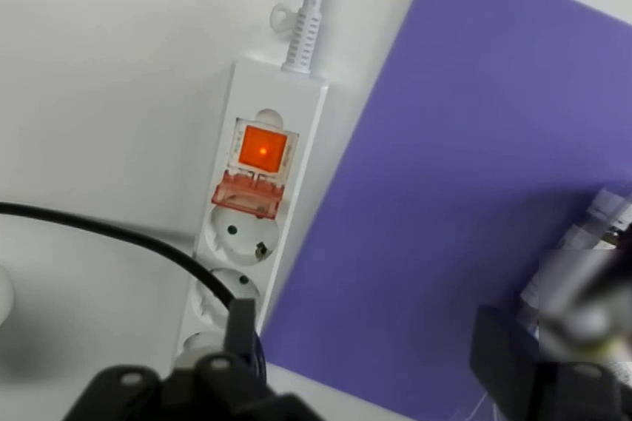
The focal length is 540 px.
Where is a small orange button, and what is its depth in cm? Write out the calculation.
Location: (263, 143)
Edges: (242, 144), (282, 155)
Apparent span = sqrt((282 - 242)^2 + (155 - 144)^2) = 41 px
Real span ≈ 2.2 cm
Distance from the camera = focal length * real span / apparent span = 540 * 2.2 / 41 = 29.0 cm
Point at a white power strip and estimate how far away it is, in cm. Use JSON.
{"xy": [277, 97], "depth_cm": 26.8}
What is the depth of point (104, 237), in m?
0.35
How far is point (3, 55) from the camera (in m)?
0.31
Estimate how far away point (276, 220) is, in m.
0.29
